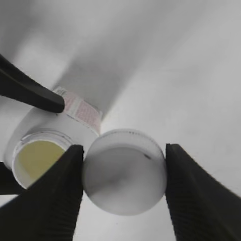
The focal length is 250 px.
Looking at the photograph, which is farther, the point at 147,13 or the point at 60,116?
the point at 147,13

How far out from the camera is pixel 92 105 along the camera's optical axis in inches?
10.19

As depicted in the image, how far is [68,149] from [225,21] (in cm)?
22.0

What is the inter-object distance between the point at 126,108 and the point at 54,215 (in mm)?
198

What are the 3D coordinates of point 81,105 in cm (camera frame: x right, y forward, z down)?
(-3.4, 21.5, -1.3)

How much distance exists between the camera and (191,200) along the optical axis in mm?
80

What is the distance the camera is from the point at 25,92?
5.74 inches

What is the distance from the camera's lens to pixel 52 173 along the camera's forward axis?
9.1 centimetres

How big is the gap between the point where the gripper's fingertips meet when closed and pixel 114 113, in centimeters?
14.8

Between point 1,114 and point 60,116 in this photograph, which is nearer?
point 60,116

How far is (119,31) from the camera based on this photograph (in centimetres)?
24.5

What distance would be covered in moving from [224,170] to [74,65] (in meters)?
0.208

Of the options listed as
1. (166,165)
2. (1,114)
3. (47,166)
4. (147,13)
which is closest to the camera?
(166,165)

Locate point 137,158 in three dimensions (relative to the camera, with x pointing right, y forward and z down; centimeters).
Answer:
(0.7, 10.4, 1.6)

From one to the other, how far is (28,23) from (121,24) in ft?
0.297

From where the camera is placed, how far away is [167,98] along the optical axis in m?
0.265

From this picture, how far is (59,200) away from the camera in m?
0.080

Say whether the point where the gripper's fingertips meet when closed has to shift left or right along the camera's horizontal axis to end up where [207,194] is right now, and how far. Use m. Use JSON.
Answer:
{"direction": "right", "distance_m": 0.025}

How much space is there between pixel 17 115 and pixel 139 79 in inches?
5.28

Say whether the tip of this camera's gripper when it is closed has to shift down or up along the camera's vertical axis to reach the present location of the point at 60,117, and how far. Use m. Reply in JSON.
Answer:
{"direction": "up", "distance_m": 0.023}

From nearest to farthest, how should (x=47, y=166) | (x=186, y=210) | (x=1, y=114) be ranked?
1. (x=186, y=210)
2. (x=47, y=166)
3. (x=1, y=114)

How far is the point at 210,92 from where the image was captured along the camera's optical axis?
26.6cm

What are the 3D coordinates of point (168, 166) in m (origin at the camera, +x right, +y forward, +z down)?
(0.021, 0.110, 0.021)

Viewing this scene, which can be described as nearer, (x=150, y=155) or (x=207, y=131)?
(x=150, y=155)

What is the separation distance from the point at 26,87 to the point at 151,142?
0.084m

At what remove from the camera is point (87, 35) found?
9.68 inches

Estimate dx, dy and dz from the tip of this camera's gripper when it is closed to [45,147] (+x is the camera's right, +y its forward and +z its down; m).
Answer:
(-0.047, 0.026, -0.005)
